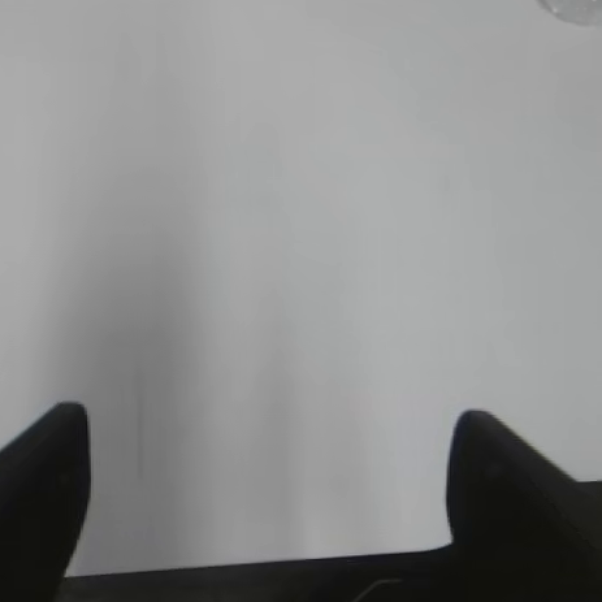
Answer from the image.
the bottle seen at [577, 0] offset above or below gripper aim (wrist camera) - up: 90 millimeters
